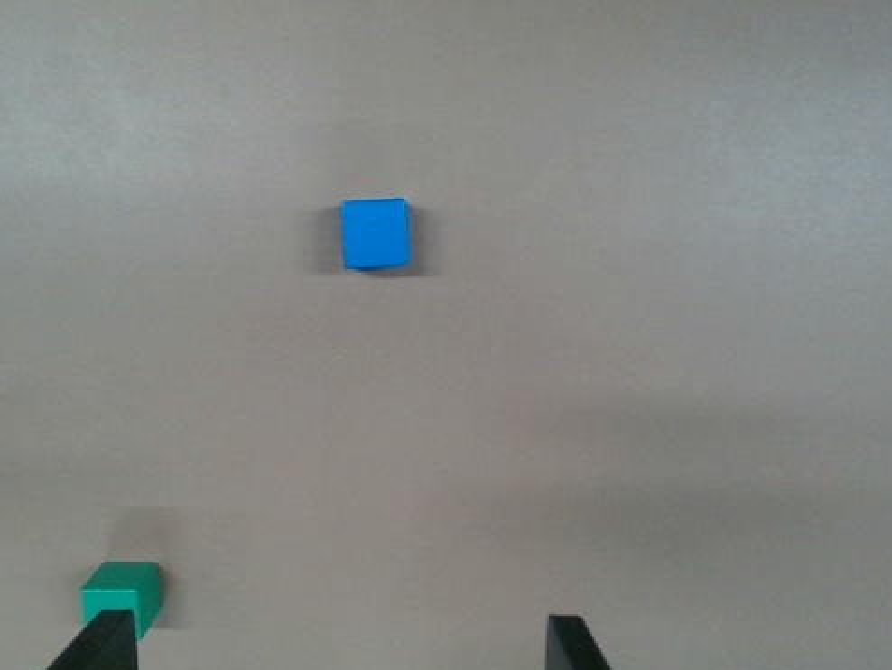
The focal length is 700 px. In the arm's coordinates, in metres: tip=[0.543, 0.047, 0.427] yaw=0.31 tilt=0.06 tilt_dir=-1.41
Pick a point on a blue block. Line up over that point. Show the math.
Blue block: at (376, 226)
Going straight down, the gripper lands at: (381, 359)
Error right in the image ≈ -0.001 m
Error up in the image ≈ 0.108 m
Image right, in the arm's axes = (cos(yaw), sin(yaw)) = (cos(0.31), sin(0.31)) = (0.952, 0.305)
Image up, in the arm's axes = (-sin(yaw), cos(yaw)) = (-0.305, 0.952)
Move = error right × image right + error up × image up = -0.001 × (0.952, 0.305) + 0.108 × (-0.305, 0.952) = (-0.034, 0.103) m
Goal = tip + move = (0.543, 0.047) + (-0.034, 0.103) = (0.509, 0.150) m
Distance to move = √((-0.034)² + 0.103²) = 0.108 m
Already lined up (within 0.02 m)? 0.108 ≥ 0.02, so no
